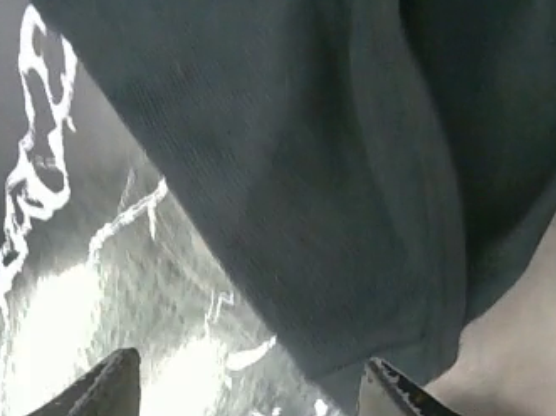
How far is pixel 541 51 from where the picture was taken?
0.168m

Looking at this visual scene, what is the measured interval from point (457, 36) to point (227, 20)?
2.74 inches

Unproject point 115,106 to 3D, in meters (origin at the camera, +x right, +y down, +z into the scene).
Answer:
(-0.057, -0.035, 0.231)

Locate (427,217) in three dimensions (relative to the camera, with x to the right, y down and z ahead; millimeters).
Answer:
(43, 3, 193)

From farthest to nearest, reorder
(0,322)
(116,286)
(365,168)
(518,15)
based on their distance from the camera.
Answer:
(0,322)
(116,286)
(365,168)
(518,15)

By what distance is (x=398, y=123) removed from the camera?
0.194 m

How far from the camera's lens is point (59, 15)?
0.233 m

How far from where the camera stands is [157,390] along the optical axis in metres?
0.258

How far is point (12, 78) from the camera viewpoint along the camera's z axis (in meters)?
0.247

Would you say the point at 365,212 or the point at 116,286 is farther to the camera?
the point at 116,286

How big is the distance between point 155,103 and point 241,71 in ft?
0.113

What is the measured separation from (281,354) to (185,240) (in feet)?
0.172

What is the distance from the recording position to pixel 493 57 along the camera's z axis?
0.175m

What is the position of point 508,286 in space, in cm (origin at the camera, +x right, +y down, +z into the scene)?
(6.4, 2.2, 18.5)

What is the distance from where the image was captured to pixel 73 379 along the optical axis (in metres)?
0.278

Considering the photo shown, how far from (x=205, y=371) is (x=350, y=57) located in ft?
0.410

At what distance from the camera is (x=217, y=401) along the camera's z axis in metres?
0.245

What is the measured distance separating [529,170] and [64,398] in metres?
0.130

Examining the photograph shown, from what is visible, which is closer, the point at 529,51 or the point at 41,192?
the point at 529,51

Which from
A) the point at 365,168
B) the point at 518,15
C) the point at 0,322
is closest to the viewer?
the point at 518,15

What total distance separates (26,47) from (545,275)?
190 millimetres

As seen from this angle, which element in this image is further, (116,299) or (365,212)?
(116,299)

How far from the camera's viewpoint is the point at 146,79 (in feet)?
0.736
